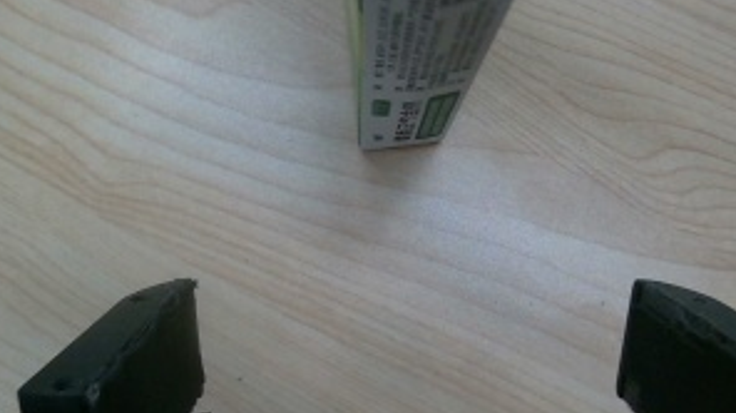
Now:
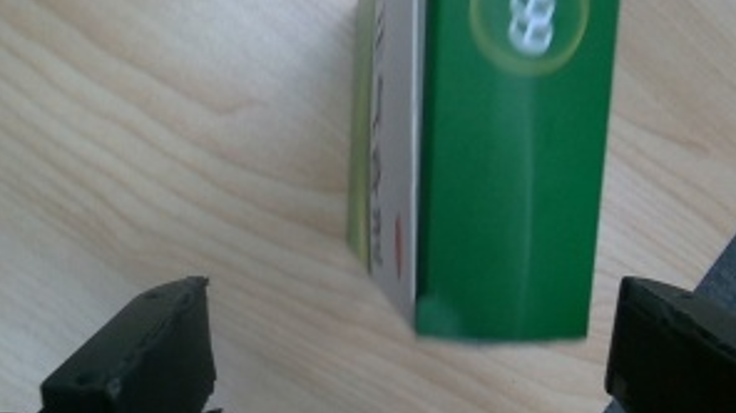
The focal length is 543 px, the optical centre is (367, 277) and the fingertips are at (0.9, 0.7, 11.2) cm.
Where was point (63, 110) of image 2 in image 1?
[26, 35]
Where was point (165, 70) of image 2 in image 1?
out of view
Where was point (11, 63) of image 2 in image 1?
out of view
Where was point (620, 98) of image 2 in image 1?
out of view
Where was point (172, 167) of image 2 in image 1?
[147, 83]
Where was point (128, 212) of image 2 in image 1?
[99, 139]
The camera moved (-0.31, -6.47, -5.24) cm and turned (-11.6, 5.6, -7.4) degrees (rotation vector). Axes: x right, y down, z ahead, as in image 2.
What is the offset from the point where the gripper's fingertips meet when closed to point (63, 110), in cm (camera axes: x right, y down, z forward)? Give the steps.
Match in image 1: (26, 35)
Lens distortion: small
Without the rotation = (26, 35) rotated by (11.6, -5.6, 7.4) degrees = (-58, -196)
Shift in y = -196 - 110 = -306 px
Pixels from centre = -196 - 277 = -473 px
Depth = (focal length * move down - pixels from centre * move ahead) / shift = (543 * (-6.47) - (-473) * (-5.24)) / (-306) = (-3513.21 - 2478.52) / (-306) = -5991.73 / (-306) = 19.6 cm
Right of the camera = (x - centre x) * depth / focal length = (63 - 367) * 19.6 / 543 = -11.0 cm
Down from the camera = (y - centre y) * depth / focal length = (110 - 277) * 19.6 / 543 = -6.0 cm
From the fingertips = (right, down, depth) - fingertips = (-11.0, -6.0, 19.6) - (0.9, 0.7, 11.2) = (-11.9, -6.7, 8.4) cm
If I closed now, would that point be between the fingertips? no
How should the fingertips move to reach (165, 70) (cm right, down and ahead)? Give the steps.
Match in image 1: out of view, so can't triangulate
Depth ≈ 19.7 cm
Right of the camera = (x - centre x) * depth / focal length = (165 - 367) * 19.7 / 543 = -7.3 cm
Down from the camera = (y - centre y) * depth / focal length = (70 - 277) * 19.7 / 543 = -7.5 cm
From the fingertips = (right, down, depth) - fingertips = (-7.3, -7.5, 19.7) - (0.9, 0.7, 11.2) = (-8.2, -8.2, 8.5) cm
If I closed now, would that point be between the fingertips? no
